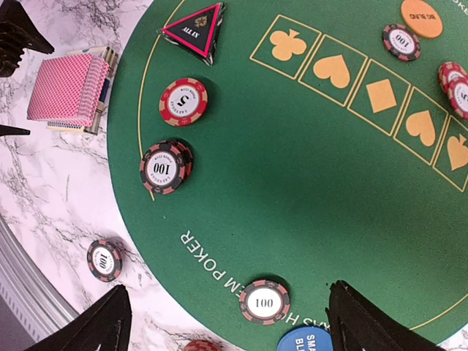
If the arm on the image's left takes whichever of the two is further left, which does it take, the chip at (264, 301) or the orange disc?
the chip
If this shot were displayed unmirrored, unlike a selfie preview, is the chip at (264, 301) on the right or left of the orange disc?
left
